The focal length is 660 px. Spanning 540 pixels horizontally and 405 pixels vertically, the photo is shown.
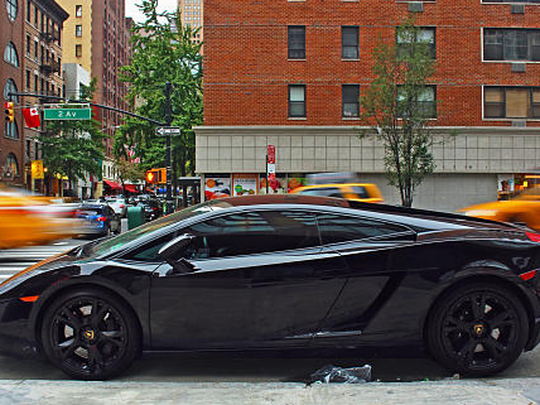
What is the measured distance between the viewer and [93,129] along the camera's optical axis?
2183 inches

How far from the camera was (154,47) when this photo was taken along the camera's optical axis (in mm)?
39144

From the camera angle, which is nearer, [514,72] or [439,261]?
[439,261]

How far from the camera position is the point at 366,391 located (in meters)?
4.38

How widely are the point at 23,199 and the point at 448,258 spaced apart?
9871 millimetres

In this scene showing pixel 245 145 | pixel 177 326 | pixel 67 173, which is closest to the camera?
pixel 177 326

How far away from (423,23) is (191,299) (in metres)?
32.1

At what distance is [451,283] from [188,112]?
34235mm

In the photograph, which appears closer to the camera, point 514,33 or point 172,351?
point 172,351

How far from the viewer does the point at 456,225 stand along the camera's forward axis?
539 centimetres

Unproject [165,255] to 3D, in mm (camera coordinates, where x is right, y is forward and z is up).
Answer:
(-805, 5081, -410)

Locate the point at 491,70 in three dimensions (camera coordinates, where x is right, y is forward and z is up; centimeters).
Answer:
(1140, 3428, 681)

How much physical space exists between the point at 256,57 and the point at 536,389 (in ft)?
101

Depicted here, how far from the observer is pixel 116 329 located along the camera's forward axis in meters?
5.01

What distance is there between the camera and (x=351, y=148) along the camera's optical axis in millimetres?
33945

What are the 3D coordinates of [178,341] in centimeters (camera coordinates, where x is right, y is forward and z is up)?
(-69, 497, -105)

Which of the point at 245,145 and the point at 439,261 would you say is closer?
the point at 439,261

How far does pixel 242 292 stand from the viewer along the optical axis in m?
4.95

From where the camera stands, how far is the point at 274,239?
517 cm

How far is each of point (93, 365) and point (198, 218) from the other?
4.53 feet

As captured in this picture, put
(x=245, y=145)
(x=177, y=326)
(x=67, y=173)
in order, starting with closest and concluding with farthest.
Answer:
(x=177, y=326) < (x=245, y=145) < (x=67, y=173)

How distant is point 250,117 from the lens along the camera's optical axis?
112 feet

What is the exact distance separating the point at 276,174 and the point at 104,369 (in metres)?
29.6
